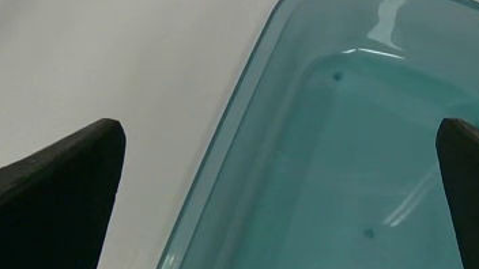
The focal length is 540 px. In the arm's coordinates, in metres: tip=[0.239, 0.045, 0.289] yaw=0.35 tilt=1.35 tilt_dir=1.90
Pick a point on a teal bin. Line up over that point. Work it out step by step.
Teal bin: at (312, 264)
Where the gripper would land: (253, 256)
Gap right in the picture ≈ 0.044 m
Gap up in the picture ≈ -0.004 m
Picture right, in the arm's axes = (cos(yaw), sin(yaw)) = (cos(0.35), sin(0.35)) = (0.939, 0.343)
Picture up, in the arm's axes = (-sin(yaw), cos(yaw)) = (-0.343, 0.939)
Move = gap right × picture right + gap up × picture up = 0.044 × (0.939, 0.343) + (-0.004) × (-0.343, 0.939) = (0.043, 0.011) m
Target = tip + move = (0.239, 0.045) + (0.043, 0.011) = (0.282, 0.056) m
Distance to move = √(0.043² + 0.011²) = 0.044 m
Already lined up (within 0.02 m)? 0.044 ≥ 0.02, so no
